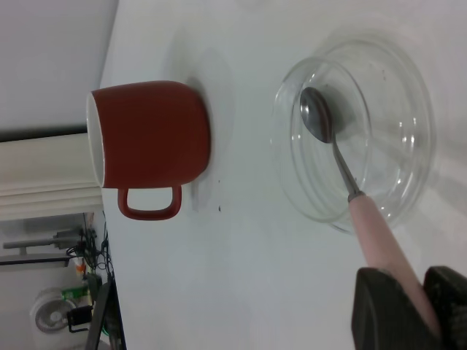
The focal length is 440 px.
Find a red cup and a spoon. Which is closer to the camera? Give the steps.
Red cup: at (148, 127), depth ~ 34.1 cm
Spoon: at (383, 253), depth ~ 12.9 cm
Depths: 12.9 < 34.1
Closer to the camera: spoon
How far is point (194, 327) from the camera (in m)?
0.481
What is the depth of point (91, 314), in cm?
224.4
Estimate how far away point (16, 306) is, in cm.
254.0
